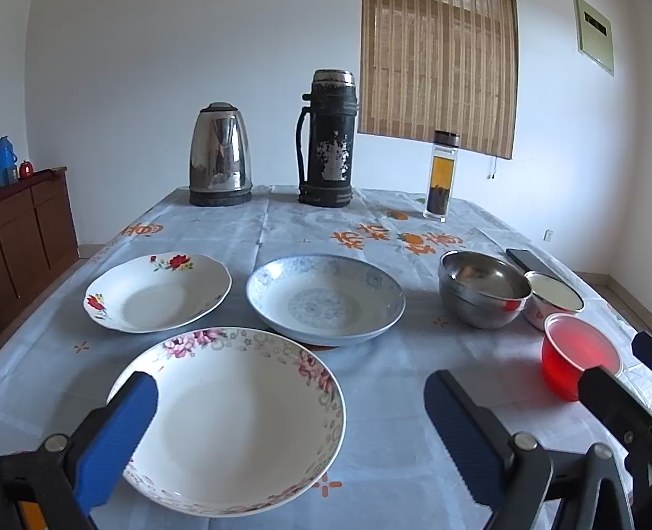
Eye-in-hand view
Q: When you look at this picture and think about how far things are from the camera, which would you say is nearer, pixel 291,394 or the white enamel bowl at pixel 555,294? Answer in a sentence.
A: That would be pixel 291,394.
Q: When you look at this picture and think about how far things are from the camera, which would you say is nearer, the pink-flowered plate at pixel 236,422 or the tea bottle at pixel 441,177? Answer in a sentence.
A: That would be the pink-flowered plate.
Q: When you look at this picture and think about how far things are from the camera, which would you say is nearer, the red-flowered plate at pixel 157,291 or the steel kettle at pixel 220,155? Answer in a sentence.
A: That would be the red-flowered plate.
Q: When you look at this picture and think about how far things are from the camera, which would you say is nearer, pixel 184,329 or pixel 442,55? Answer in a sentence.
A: That would be pixel 184,329.
